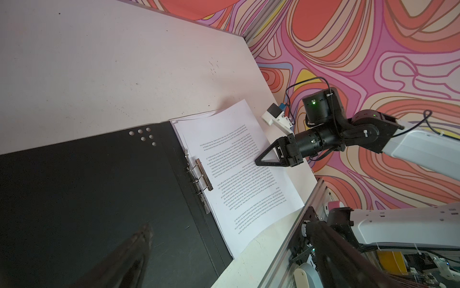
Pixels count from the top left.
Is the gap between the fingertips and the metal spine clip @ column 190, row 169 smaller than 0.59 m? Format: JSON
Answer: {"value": true}
